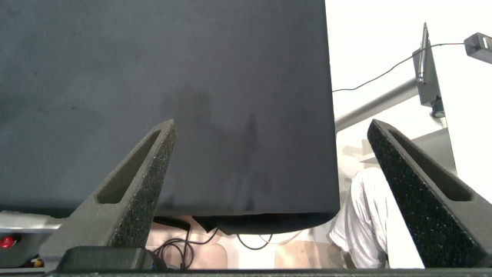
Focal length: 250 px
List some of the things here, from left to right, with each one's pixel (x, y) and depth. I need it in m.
black cable: [160, 250]; 0.947 m
white cloth: [360, 227]; 0.855 m

